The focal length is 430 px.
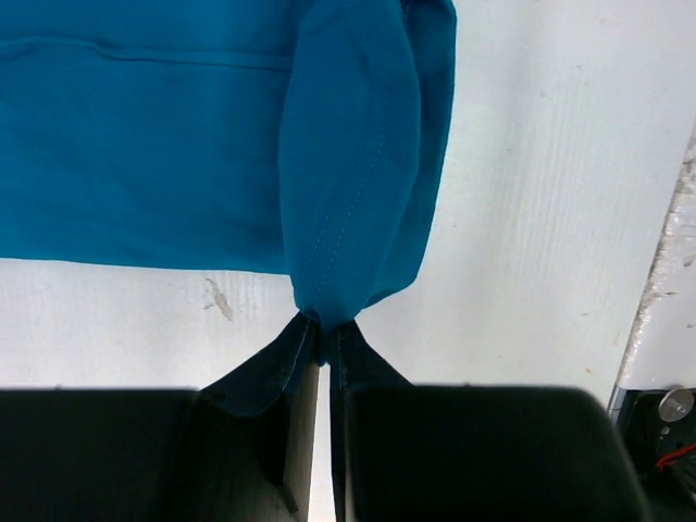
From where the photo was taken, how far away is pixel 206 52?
8.01 inches

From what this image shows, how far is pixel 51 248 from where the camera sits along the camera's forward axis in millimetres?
225

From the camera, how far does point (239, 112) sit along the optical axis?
21.3cm

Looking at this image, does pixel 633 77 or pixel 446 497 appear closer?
pixel 446 497

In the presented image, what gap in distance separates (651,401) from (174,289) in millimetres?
370

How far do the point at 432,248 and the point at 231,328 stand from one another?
13.2 centimetres

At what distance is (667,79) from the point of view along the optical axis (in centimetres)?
24.9

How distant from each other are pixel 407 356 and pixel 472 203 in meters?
0.11

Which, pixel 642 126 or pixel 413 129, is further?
pixel 642 126

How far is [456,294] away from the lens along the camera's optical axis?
274mm

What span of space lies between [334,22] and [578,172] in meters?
0.18

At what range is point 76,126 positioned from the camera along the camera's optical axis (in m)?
0.20

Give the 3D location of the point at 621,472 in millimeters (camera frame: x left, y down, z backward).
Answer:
(-20, 15, -30)

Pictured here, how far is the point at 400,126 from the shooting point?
162mm

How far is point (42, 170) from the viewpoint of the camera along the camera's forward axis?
21.0 cm

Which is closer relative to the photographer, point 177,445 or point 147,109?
point 177,445

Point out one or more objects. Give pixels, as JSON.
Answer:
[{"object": "pinched cloth", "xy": [348, 218]}]

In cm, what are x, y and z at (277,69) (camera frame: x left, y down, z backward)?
(3.2, -9.9, -21.0)
